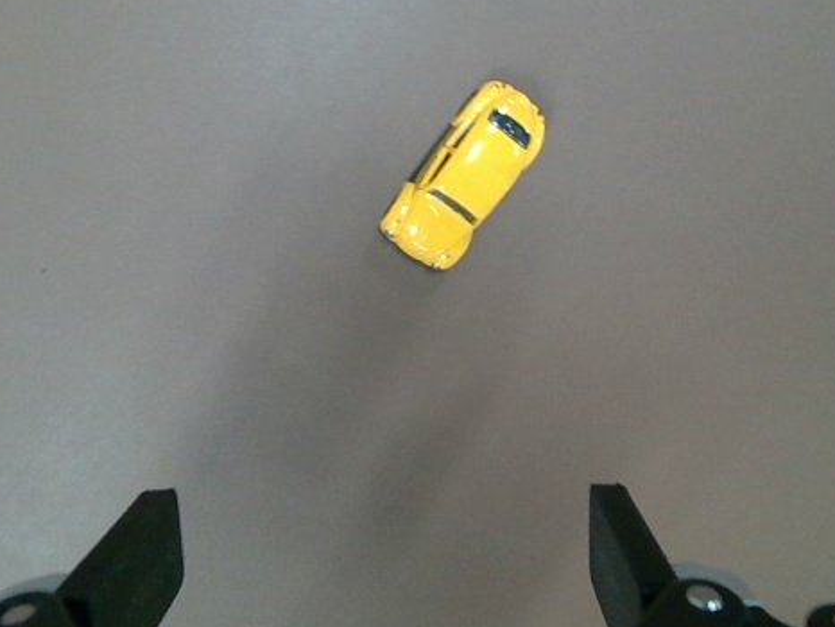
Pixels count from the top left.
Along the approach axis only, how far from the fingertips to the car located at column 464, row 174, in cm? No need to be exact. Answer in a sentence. In the gripper's forward direction, the gap from the tips to the car located at column 464, row 174 measures 21 cm.
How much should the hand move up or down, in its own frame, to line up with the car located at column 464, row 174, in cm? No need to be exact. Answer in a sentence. The up/down offset of the car located at column 464, row 174 from the tool axis, in the gripper frame, is 7 cm up.
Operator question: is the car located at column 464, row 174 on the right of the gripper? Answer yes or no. Yes
